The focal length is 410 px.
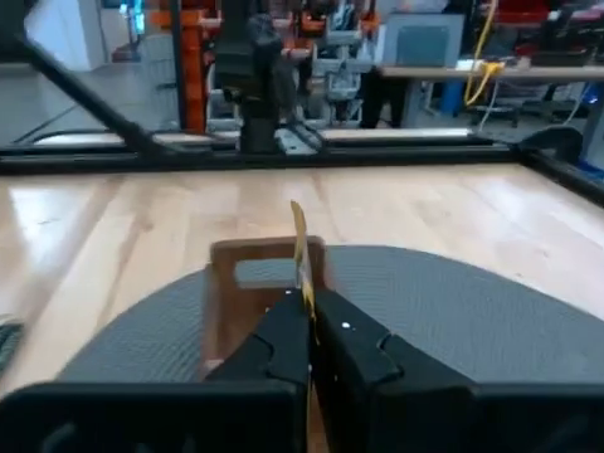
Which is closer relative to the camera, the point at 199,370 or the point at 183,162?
the point at 199,370

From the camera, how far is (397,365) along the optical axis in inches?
2.58

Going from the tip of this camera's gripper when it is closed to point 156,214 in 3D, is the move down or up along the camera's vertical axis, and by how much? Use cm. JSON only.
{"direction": "up", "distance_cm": 3.2}

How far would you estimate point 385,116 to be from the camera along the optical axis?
2.35 meters

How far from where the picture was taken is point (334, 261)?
1.151 ft

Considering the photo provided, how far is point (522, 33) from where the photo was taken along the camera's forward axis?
2216 mm

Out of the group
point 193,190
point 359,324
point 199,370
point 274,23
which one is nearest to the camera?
point 359,324

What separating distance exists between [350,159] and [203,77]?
6.255 feet

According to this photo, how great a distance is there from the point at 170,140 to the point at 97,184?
11.5 centimetres

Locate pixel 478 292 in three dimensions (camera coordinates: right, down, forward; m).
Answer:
(0.132, 0.050, 0.319)

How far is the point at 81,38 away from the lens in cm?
360.3

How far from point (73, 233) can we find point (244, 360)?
14.76 inches

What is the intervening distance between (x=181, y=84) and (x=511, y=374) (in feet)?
7.50

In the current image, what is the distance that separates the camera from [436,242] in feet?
1.27

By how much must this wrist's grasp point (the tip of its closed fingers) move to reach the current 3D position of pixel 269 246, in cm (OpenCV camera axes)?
(-2.1, -0.8, 13.7)

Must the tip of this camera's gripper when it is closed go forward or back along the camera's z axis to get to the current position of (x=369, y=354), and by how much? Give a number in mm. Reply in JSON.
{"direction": "back", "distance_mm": 40}

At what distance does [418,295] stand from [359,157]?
11.17 inches

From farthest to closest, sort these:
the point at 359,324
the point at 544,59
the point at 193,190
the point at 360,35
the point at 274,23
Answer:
1. the point at 544,59
2. the point at 360,35
3. the point at 274,23
4. the point at 193,190
5. the point at 359,324

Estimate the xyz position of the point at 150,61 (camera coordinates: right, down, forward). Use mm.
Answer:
(-870, -949, 2288)

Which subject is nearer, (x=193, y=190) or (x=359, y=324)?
(x=359, y=324)

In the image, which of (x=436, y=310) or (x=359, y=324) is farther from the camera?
(x=436, y=310)

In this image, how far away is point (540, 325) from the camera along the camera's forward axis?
28.9 cm

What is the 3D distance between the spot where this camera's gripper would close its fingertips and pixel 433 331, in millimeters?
196

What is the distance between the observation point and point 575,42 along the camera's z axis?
233.8 centimetres

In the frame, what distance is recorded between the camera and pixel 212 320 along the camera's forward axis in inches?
8.53

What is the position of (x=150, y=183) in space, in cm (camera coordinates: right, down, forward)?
(-18.7, -5.3, 49.2)

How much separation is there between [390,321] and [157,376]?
0.16 meters
